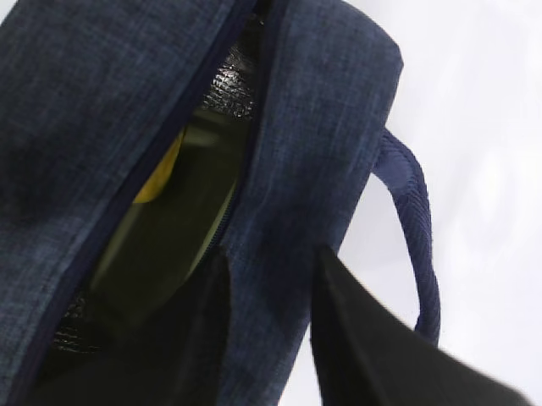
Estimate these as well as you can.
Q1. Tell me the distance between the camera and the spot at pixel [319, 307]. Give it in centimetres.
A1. Approximately 10.1 centimeters.

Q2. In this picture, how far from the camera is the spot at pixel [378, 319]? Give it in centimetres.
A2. Approximately 8.1 centimeters.

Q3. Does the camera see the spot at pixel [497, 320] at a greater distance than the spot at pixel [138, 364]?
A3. Yes.

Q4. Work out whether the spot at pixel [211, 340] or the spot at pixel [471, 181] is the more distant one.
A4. The spot at pixel [471, 181].

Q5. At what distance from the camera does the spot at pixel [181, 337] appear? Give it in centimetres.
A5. Approximately 7.4 centimeters.

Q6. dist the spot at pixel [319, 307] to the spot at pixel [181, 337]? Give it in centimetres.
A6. Approximately 3.9 centimeters.

